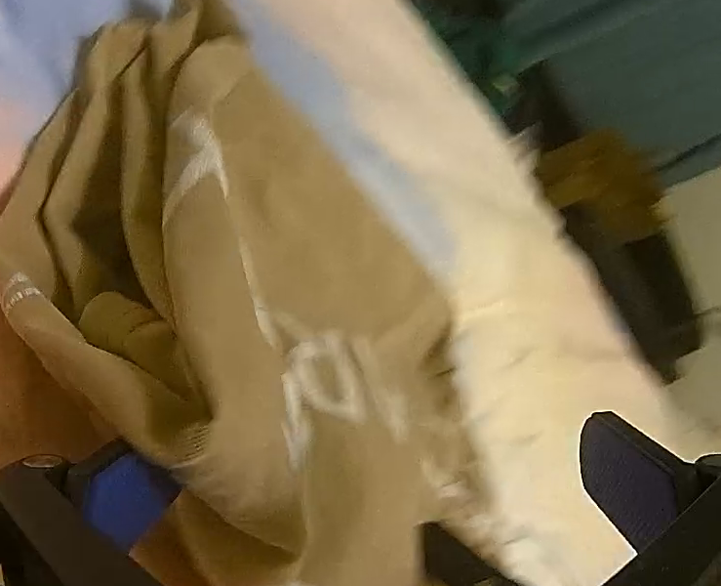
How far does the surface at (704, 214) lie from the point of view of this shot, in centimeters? ~192.8 centimeters
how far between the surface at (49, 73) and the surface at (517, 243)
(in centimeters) ~47.4 centimeters
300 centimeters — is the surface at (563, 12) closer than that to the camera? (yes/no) yes
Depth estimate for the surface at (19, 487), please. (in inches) ~3.5 inches
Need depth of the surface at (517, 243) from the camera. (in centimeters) ~61.7 centimeters
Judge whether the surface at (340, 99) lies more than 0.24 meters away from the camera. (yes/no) yes
